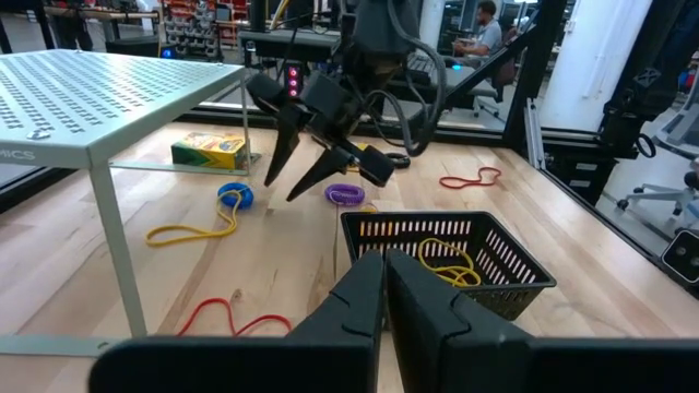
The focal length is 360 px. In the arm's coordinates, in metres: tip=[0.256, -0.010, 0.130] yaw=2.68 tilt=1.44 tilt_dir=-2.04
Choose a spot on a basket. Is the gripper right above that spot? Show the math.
Basket: pixel (442, 257)
Going straight down, the gripper lands: below the picture
Error right in the picture ≈ 0.095 m
Error up in the picture ≈ 0.211 m
Picture right, in the arm's axes = (cos(yaw), sin(yaw)) = (cos(2.68), sin(2.68)) = (-0.895, 0.445)
Picture up, in the arm's axes = (-sin(yaw), cos(yaw)) = (-0.445, -0.895)
Move = error right × picture right + error up × picture up = 0.095 × (-0.895, 0.445) + 0.211 × (-0.445, -0.895) = (-0.179, -0.147) m
Target = tip + move = (0.256, -0.010) + (-0.179, -0.147) = (0.077, -0.157) m
Distance to move = √((-0.179)² + (-0.147)²) = 0.232 m
Lined up (within 0.02 m)? 0.232 ≥ 0.02, so no
